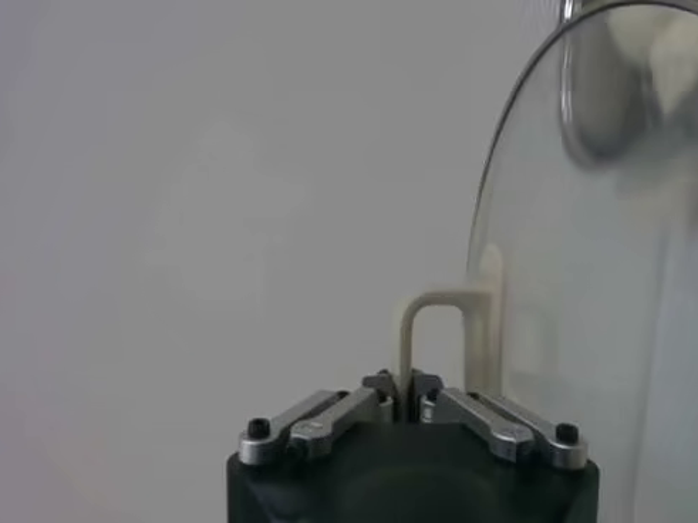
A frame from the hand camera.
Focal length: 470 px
- Find the depth of the spot at (37, 320).
- 26.0 inches.
- Could you tell me how far apart the spot at (452, 257) and the spot at (252, 58) really are?
- 14.2 inches.
- Range to the spot at (266, 139)?
- 24.1 inches.
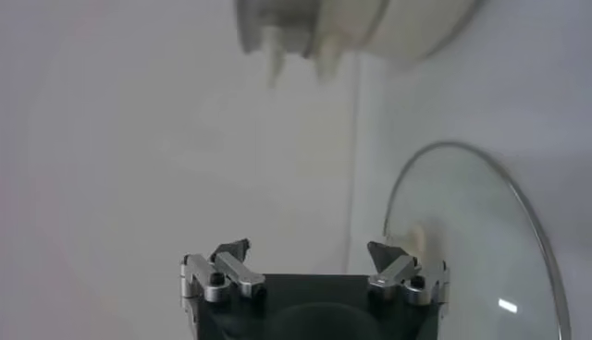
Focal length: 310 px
- Find the depth of the spot at (152, 236).
- 24.8 inches.
- Could you tell me how far apart the spot at (559, 187) and the spot at (308, 269) really are?
- 20.4 inches.
- Range to the spot at (77, 192)?
- 24.2 inches.
